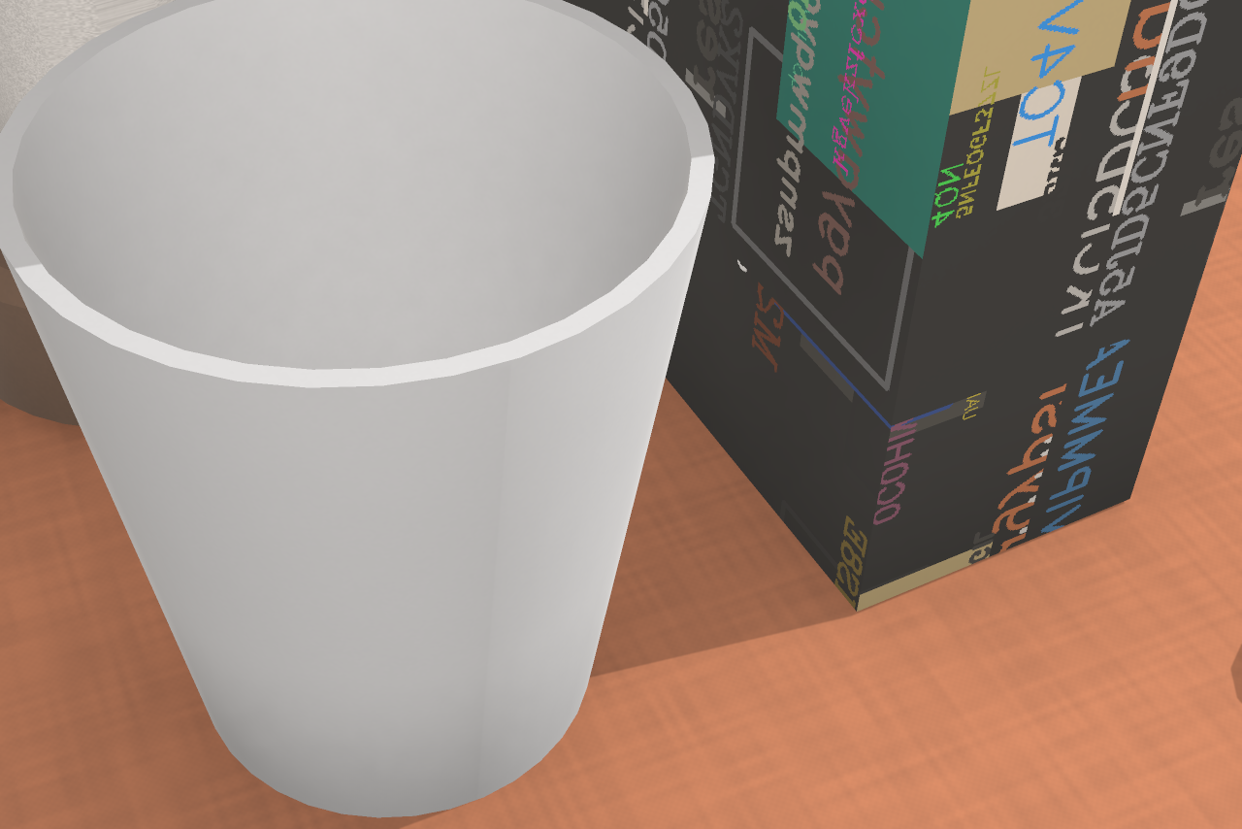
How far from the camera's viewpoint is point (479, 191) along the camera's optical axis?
0.279 metres

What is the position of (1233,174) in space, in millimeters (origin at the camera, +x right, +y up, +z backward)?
(96, 38, -281)

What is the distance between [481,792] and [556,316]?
0.075 m

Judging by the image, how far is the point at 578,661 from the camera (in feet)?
0.895

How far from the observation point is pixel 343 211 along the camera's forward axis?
11.11 inches

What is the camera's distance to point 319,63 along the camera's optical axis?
10.53 inches

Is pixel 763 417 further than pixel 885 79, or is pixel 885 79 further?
pixel 763 417

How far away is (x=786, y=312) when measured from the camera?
0.298 meters

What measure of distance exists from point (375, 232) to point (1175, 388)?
0.166m

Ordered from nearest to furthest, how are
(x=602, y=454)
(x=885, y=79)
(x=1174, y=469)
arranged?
(x=602, y=454) → (x=885, y=79) → (x=1174, y=469)

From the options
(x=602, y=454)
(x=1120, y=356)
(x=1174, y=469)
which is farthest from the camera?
(x=1174, y=469)

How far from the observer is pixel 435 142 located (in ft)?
0.906

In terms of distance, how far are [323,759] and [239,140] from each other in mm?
93

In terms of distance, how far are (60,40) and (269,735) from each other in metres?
0.119

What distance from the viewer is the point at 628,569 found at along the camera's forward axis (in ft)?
1.035

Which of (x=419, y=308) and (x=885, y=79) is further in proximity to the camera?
(x=419, y=308)

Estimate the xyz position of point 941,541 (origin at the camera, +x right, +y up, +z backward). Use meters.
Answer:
(0.055, -0.022, -0.308)

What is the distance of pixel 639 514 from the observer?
325mm

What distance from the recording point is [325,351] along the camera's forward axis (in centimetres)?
29.6

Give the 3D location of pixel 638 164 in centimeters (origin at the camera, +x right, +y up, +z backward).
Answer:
(0.3, 3.5, -25.3)

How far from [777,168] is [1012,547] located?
0.278ft

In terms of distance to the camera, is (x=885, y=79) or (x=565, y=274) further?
(x=565, y=274)

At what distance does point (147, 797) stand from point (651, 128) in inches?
5.07
